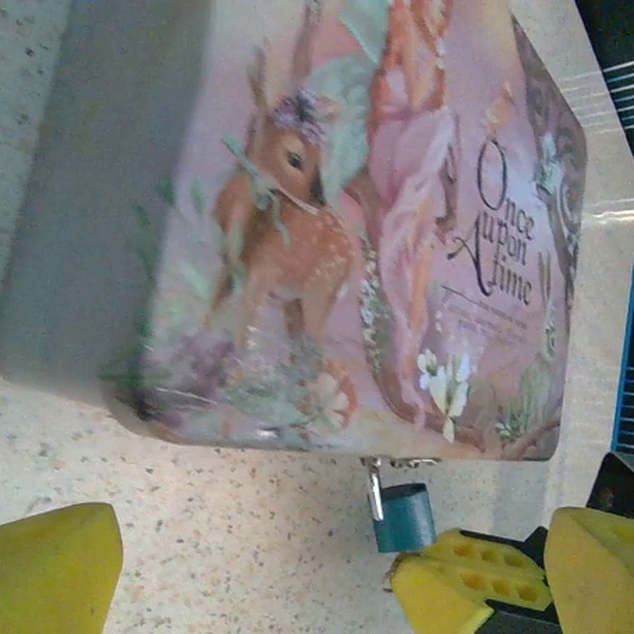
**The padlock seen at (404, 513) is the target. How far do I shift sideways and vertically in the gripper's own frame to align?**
right by 0.029 m; down by 0.092 m

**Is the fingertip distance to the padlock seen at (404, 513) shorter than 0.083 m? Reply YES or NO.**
NO

